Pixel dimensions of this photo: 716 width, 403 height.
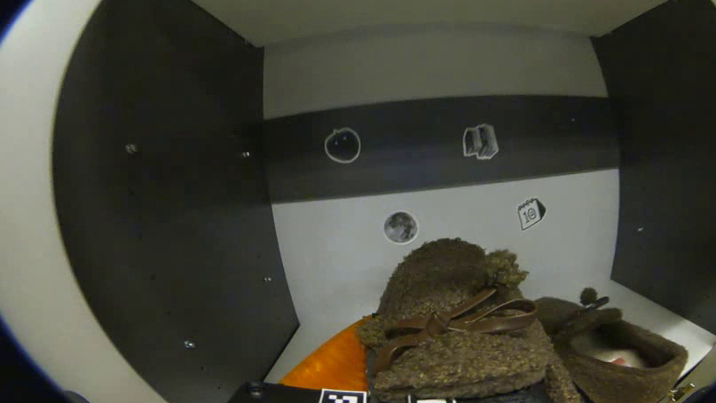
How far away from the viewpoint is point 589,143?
0.956ft

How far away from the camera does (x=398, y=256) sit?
0.345m

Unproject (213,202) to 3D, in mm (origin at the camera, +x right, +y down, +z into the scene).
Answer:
(-133, 3, 236)

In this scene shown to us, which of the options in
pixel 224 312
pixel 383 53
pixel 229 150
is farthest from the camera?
pixel 383 53

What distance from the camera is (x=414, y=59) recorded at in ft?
1.007

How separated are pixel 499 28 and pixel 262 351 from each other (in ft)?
1.769

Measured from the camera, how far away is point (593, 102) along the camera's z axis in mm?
280

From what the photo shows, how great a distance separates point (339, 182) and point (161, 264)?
0.228 meters

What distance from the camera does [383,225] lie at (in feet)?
1.120

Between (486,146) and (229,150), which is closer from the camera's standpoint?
(229,150)

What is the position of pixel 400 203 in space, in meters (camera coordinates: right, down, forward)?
(0.051, 0.003, 0.335)

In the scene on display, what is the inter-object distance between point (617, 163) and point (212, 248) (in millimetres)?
522

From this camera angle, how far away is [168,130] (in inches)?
6.84

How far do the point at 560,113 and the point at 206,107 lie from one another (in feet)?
1.375

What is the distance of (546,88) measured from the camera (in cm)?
29.0

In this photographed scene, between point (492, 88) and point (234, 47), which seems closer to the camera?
point (234, 47)

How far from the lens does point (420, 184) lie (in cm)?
32.9

